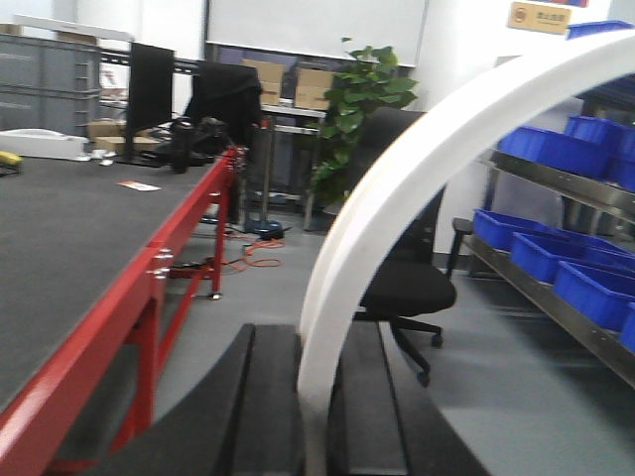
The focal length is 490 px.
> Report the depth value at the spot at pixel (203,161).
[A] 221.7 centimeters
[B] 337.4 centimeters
A
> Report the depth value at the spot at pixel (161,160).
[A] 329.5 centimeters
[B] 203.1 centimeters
B
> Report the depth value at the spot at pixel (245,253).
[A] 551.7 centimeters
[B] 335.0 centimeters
B
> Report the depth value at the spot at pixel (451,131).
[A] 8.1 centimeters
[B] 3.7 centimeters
A
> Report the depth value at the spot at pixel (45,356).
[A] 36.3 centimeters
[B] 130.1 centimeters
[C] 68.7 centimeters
C
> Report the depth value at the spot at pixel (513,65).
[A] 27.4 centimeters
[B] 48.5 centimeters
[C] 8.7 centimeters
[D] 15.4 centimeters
C
